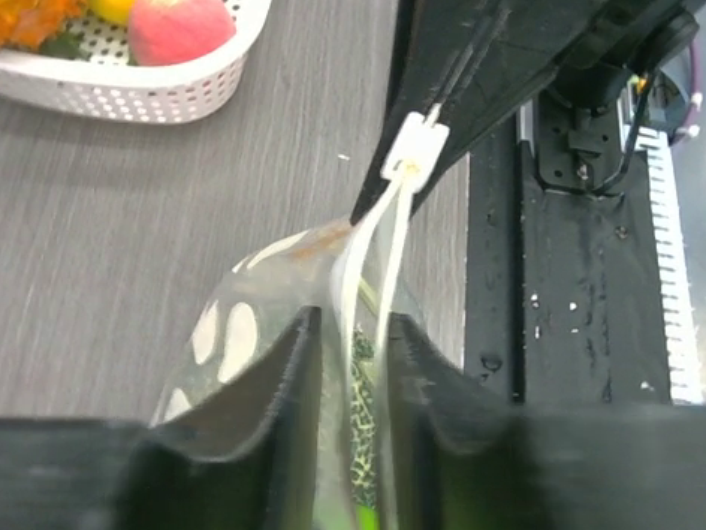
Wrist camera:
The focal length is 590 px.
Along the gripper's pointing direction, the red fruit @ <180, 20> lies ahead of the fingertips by 272 mm.
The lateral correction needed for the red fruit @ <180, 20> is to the left.
